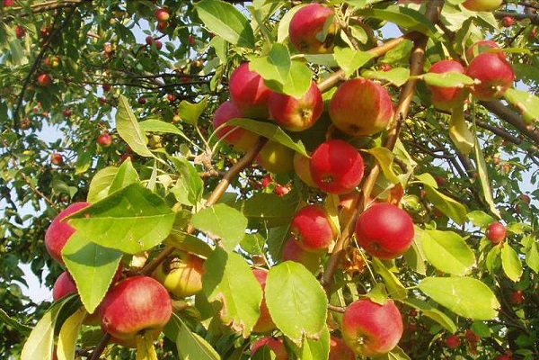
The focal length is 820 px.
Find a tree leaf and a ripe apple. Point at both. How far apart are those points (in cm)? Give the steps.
Tree leaf: at (126, 220), depth: about 63.9 cm
Ripe apple: at (135, 307), depth: about 68.8 cm
Offset across the image: about 7.5 cm
Depth offset = 68.8 - 63.9 = 4.9 cm
Distance = sqrt(offset across the image^2 + depth offset^2) = sqrt(7.5^2 + 4.9^2) = 9.0 cm
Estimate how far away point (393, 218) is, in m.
0.75
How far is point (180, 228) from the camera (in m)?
0.71
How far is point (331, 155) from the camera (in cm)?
76.3
